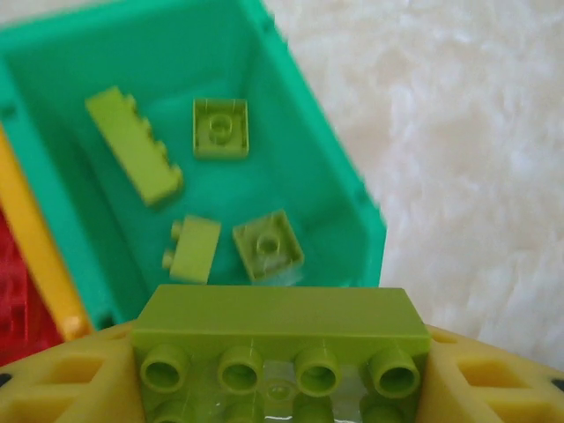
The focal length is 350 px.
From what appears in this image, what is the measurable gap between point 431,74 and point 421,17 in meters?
0.050

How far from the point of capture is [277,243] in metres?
0.194

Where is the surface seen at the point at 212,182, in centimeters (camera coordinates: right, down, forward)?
(-4.0, -2.0, 21.7)

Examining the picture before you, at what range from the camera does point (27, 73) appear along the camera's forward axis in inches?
5.79

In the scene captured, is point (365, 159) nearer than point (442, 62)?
Yes

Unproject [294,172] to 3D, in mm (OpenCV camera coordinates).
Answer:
(10, -23, 189)

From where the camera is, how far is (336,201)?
0.163 metres

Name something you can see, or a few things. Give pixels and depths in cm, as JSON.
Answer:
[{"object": "green rectangular plastic bin", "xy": [339, 189], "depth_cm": 15.5}, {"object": "long lime-green studded plastic brick", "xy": [280, 322], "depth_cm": 7.5}]

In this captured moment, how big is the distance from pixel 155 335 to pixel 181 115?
177mm

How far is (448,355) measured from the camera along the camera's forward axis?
0.230 ft

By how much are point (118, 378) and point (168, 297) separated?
0.075 ft

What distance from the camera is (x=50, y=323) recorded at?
0.162 metres

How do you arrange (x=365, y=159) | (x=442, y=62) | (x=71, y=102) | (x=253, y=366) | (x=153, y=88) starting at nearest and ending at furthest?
(x=253, y=366) < (x=71, y=102) < (x=153, y=88) < (x=365, y=159) < (x=442, y=62)

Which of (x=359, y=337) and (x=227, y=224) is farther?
(x=227, y=224)

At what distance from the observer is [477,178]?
10.05 inches

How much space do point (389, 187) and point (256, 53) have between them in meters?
0.130

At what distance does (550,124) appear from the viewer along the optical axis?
0.276 meters

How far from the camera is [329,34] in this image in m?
0.254
